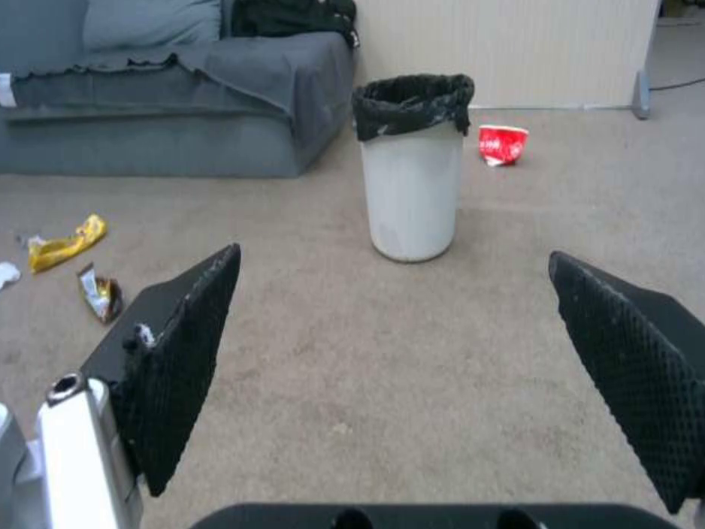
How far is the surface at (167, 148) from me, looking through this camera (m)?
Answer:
1.295
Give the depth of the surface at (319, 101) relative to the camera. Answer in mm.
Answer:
1147
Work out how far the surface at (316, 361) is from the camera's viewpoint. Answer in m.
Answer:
0.608
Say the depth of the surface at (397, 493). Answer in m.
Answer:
0.432
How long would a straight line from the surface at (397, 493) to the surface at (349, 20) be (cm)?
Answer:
157.2
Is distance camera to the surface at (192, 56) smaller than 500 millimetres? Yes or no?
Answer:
No
